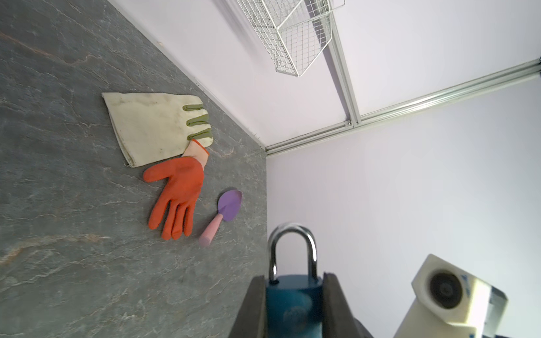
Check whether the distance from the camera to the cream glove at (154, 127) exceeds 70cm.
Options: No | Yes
No
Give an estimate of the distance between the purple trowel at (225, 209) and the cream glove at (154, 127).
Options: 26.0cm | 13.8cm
26.0cm
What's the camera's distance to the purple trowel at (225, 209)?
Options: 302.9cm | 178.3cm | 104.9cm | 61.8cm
61.8cm
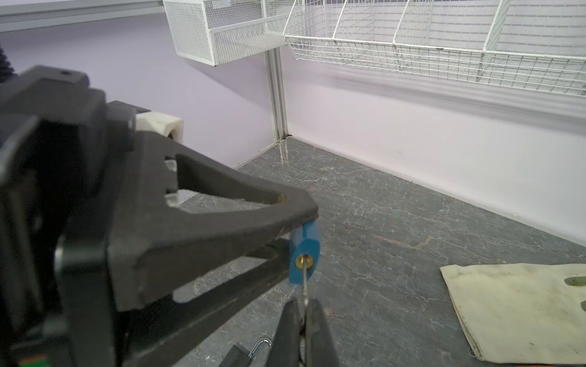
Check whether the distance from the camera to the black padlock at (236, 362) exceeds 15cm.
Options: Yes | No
Yes
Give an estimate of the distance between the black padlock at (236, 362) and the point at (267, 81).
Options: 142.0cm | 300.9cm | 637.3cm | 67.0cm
67.0cm
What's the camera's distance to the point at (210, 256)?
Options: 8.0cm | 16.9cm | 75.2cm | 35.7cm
8.0cm
